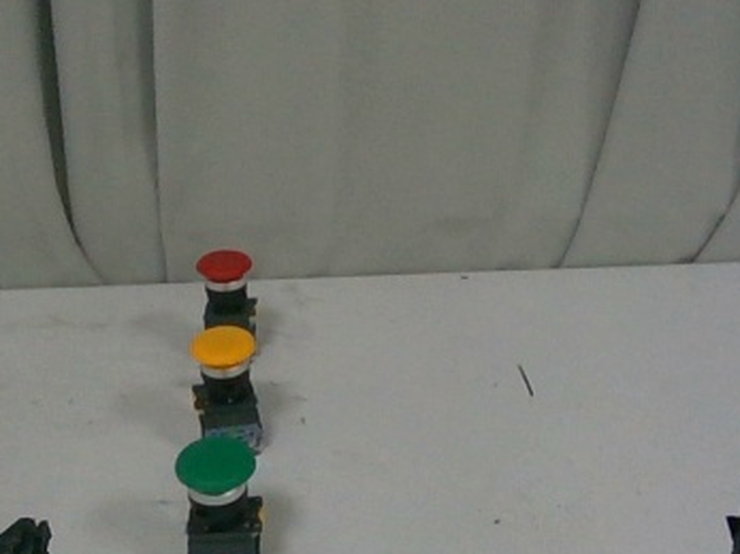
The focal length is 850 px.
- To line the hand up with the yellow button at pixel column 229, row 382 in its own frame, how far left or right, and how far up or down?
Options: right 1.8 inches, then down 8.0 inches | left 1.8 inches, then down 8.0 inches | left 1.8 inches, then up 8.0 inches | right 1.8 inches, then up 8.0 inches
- left 1.8 inches, then down 8.0 inches
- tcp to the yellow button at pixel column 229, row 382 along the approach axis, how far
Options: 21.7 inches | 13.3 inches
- 13.3 inches
